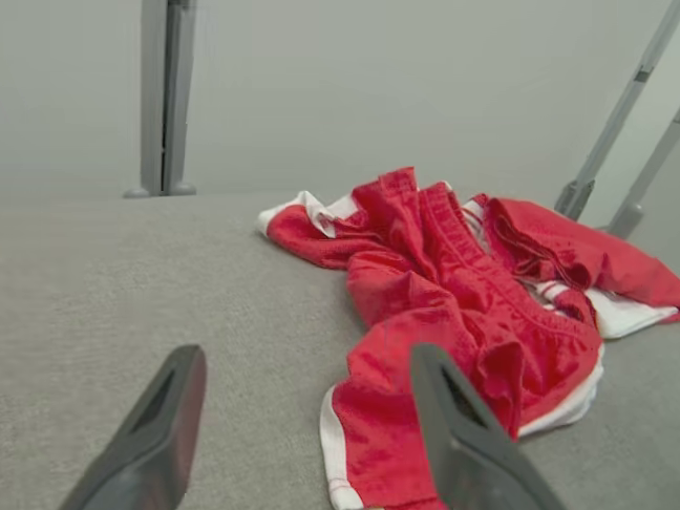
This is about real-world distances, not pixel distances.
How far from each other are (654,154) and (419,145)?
1.852 feet

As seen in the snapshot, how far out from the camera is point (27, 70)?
1.932ft

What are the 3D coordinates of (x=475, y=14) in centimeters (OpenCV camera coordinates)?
(21.9, -38.8, 89.3)

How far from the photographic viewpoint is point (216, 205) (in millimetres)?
467

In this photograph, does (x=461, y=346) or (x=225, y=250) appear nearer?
(x=461, y=346)

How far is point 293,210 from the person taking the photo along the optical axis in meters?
0.407

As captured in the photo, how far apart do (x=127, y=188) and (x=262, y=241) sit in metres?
0.403

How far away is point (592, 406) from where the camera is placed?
335mm

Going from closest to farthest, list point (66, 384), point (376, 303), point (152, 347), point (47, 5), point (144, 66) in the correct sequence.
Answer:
point (66, 384) < point (152, 347) < point (376, 303) < point (47, 5) < point (144, 66)

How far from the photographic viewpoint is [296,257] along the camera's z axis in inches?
15.70

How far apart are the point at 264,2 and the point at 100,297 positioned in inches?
21.20

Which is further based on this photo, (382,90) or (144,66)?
(382,90)

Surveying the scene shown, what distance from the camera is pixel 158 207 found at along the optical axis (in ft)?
1.442

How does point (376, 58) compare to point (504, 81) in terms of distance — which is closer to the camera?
point (376, 58)

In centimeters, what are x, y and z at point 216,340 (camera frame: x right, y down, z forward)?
(-7.3, 5.0, 29.6)

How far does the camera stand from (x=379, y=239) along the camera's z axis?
401 millimetres

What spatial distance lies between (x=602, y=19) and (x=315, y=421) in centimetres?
108.1

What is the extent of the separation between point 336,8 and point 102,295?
1.977ft

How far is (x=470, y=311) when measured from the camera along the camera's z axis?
32.6cm

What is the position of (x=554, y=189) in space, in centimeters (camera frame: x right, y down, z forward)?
(51.7, -15.6, 128.9)

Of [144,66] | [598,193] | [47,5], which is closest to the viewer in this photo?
[47,5]

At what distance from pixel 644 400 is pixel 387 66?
0.656 meters

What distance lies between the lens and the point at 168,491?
7.5 cm
